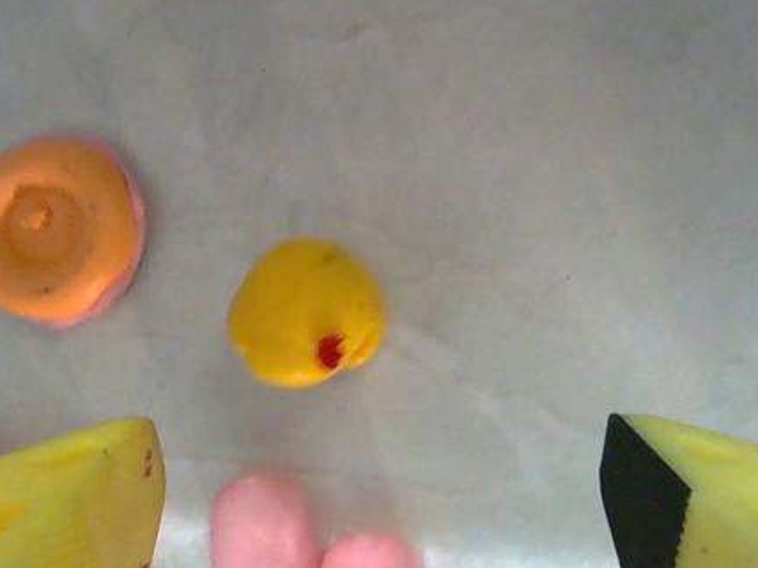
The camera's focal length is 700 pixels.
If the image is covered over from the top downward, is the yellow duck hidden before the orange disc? no
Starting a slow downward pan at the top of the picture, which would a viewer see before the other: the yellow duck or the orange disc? the orange disc
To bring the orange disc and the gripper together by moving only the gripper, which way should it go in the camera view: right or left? left
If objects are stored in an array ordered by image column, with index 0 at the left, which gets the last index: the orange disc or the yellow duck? the yellow duck
